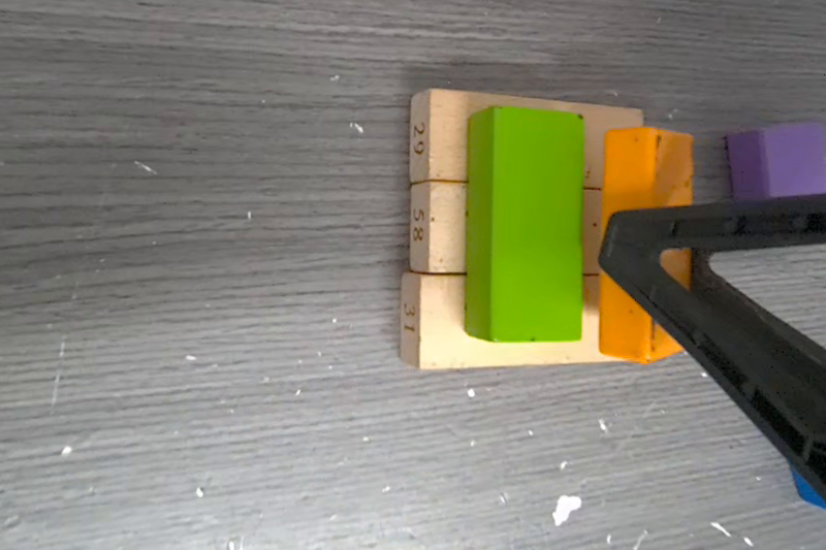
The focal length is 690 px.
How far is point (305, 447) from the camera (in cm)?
19.6
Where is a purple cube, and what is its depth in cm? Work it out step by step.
Position in the image: (775, 158)
Endpoints: (730, 166), (824, 156)
Span in the image = √((824 − 730)² + (166 − 156)²) = 95 px
Physical span ≈ 3.2 cm
Distance = focal length × physical span ÷ span in the image = 690 × 3.2 ÷ 95 = 23.2 cm
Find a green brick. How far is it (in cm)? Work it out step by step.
Position in the image: (528, 144)
Endpoints: (466, 224), (581, 225)
Span in the image = √((581 − 466)² + (225 − 224)²) = 115 px
Physical span ≈ 3.2 cm
Distance = focal length × physical span ÷ span in the image = 690 × 3.2 ÷ 115 = 19.2 cm
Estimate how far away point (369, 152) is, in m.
0.206
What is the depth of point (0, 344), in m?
0.172
